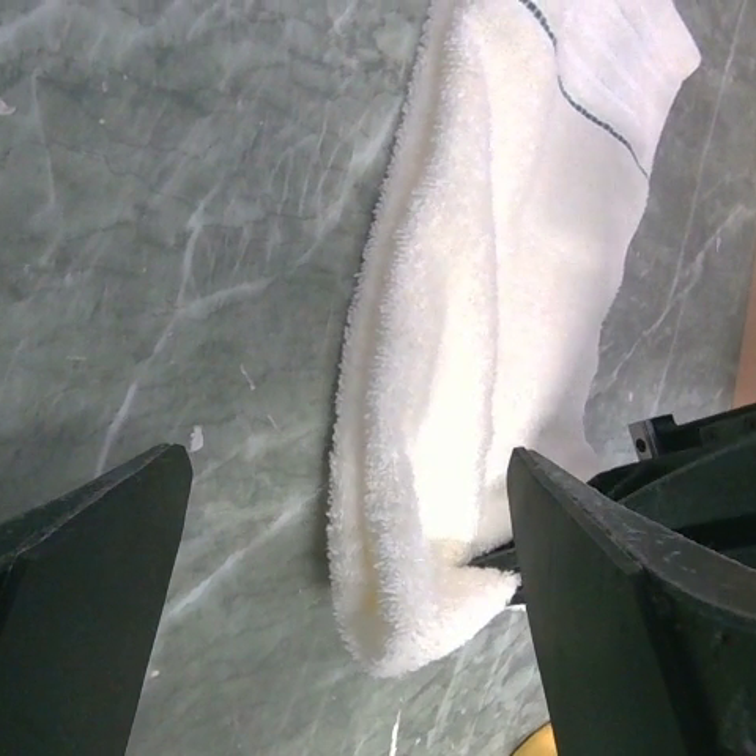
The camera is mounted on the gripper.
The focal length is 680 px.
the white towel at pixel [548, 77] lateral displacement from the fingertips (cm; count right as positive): +7.1
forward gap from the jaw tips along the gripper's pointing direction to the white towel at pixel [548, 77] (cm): 17.2
